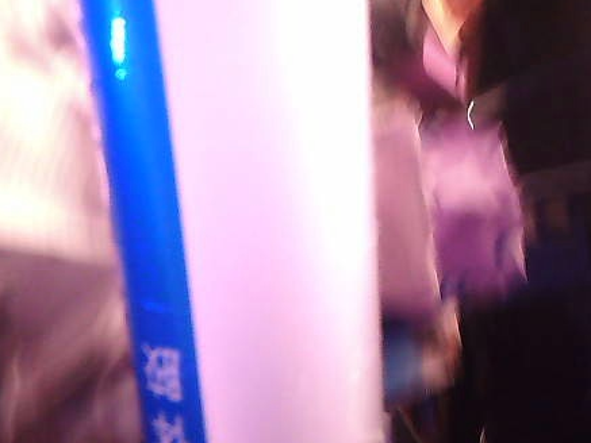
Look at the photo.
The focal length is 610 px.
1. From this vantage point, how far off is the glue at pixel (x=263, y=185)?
Approximately 0.066 meters.
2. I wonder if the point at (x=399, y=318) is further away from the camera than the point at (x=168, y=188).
Yes.
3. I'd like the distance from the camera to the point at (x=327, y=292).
Approximately 0.071 meters.
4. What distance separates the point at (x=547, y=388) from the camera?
Approximately 0.548 meters.
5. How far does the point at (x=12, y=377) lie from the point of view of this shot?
Approximately 0.164 meters.
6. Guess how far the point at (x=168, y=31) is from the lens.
Approximately 0.062 meters.
